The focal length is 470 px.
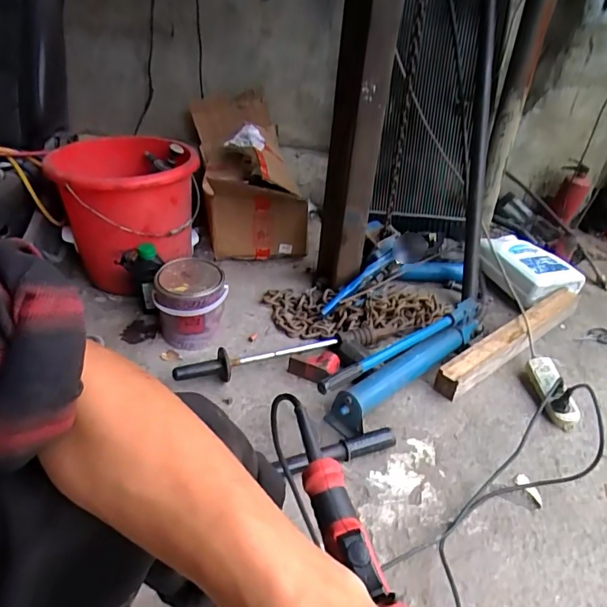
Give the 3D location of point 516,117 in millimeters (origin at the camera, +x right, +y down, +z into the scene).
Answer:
(589, -516, 1297)

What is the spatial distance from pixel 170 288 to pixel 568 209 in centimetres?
136.9

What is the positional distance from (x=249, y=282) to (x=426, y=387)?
0.60 metres

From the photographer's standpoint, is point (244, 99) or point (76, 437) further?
point (244, 99)

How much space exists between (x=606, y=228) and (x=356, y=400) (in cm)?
138.7

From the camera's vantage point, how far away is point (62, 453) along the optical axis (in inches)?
10.00

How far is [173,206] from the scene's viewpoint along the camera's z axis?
3.850 ft

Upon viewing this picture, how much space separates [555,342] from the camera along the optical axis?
3.959 ft

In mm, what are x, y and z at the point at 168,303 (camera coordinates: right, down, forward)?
(-296, -1, 1029)

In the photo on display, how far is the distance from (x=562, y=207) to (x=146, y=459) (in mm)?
1756

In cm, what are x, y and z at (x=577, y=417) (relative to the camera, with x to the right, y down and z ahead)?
(57.0, 23.7, 97.3)

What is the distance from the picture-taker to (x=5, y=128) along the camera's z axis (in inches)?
51.20

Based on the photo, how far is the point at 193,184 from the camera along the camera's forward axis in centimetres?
131.1

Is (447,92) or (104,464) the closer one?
(104,464)

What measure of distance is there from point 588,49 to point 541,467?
108.4 cm

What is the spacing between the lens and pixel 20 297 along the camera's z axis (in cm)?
23.3

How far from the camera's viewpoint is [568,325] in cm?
125.8

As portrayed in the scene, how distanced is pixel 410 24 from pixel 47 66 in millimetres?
983

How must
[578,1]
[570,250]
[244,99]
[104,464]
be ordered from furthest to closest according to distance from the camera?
[244,99]
[570,250]
[578,1]
[104,464]

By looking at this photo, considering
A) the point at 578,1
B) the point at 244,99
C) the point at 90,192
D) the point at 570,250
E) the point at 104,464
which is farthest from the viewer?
the point at 244,99

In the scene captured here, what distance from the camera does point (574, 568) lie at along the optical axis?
2.450 feet

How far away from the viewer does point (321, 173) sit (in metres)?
1.67
